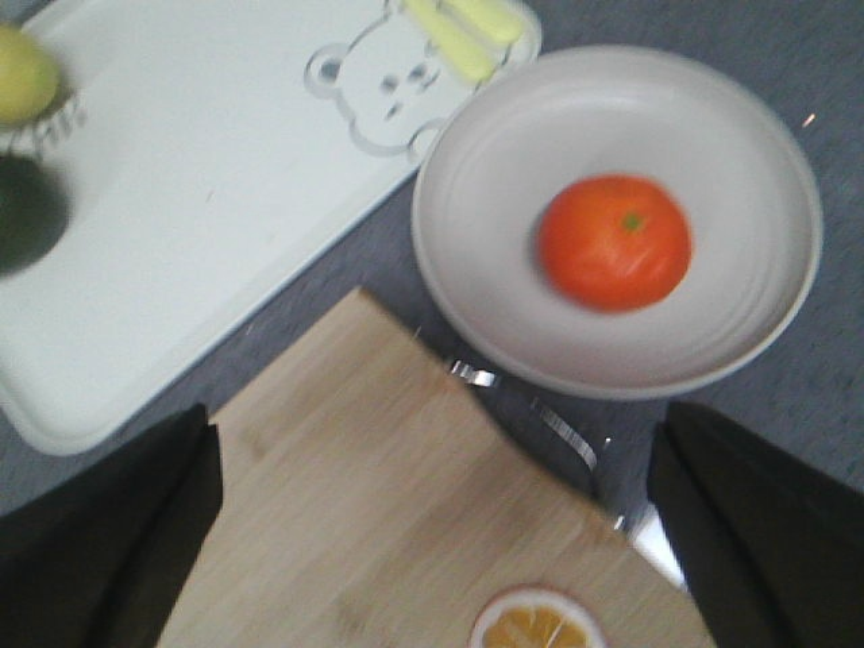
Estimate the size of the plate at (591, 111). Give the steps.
True size ≈ 19.1 cm
Opposite edges: (449, 320), (786, 130)
Apparent size = √((786 − 449)² + (320 − 130)²) = 387 px
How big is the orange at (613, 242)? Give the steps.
True size ≈ 6.9 cm
Opposite edges: (537, 252), (689, 233)
Apparent size = √((689 − 537)² + (252 − 233)²) = 153 px
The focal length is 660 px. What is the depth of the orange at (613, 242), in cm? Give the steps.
Depth = focal length × true size / apparent size = 660 × 6.9 / 153 = 29.8 cm
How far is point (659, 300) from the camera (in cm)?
31.0
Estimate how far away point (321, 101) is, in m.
0.401
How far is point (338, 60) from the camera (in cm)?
40.9
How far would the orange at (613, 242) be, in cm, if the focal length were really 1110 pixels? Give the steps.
Depth = focal length × true size / apparent size = 1110 × 6.9 / 153 = 50.1 cm
